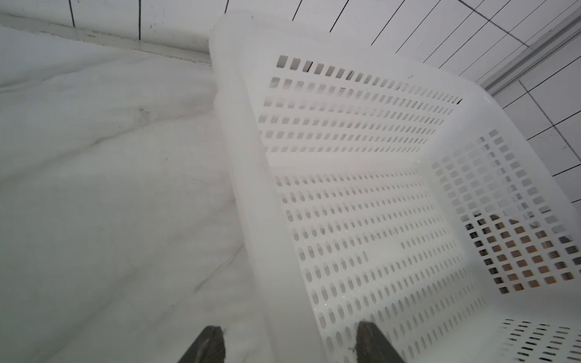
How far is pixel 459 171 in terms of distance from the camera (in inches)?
12.06

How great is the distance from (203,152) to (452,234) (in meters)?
0.290

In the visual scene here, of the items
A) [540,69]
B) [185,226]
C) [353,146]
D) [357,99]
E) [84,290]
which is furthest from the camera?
[540,69]

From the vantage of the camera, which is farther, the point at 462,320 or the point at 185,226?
the point at 462,320

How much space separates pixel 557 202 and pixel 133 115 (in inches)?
15.20

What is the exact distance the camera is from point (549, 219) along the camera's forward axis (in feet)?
0.848

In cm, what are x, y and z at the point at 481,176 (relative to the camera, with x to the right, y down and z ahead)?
(20.6, -0.5, 29.2)

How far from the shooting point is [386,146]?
11.36 inches

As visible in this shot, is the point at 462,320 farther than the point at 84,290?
Yes

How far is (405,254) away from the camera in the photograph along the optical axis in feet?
0.842

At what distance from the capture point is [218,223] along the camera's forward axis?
0.634 ft

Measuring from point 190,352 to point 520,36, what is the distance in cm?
69.8

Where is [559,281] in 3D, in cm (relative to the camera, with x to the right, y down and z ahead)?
(24.7, 8.6, 25.0)

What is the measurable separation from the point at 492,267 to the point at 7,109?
1.446 ft

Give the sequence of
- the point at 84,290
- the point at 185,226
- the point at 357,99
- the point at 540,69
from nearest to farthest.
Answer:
the point at 84,290
the point at 185,226
the point at 357,99
the point at 540,69

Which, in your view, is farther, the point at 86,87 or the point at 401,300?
the point at 401,300

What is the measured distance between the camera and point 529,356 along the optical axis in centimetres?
21.3

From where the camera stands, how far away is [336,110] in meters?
0.217

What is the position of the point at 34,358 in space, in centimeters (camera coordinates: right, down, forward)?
(-12.4, 8.0, 11.4)

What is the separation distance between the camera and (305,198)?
8.64 inches

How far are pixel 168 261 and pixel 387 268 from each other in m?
0.184

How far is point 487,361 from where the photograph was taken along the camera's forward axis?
8.49 inches

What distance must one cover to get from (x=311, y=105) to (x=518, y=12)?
0.482 metres
